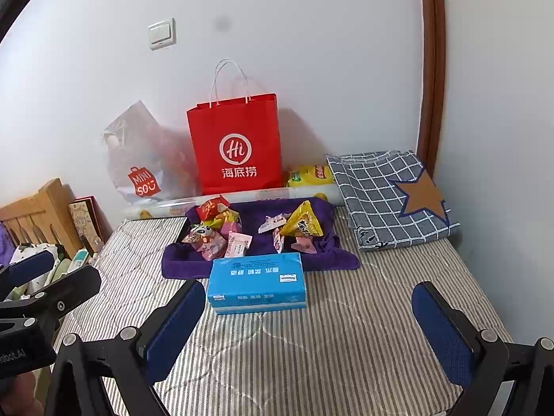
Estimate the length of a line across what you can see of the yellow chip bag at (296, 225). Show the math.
Actual span ≈ 7.9 cm
Edge pixels: (280, 233), (316, 217)
Span in the image = √((316 - 280)² + (233 - 217)²) = 39 px
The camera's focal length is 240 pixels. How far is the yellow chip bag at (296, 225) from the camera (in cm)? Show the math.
Distance from the camera = focal length × actual span / span in the image = 240 × 7.9 / 39 = 48.6 cm
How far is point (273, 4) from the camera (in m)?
0.477
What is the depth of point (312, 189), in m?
0.616
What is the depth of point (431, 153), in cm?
71.6
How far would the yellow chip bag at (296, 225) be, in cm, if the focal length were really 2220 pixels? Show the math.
Distance from the camera = focal length × actual span / span in the image = 2220 × 7.9 / 39 = 449.7 cm
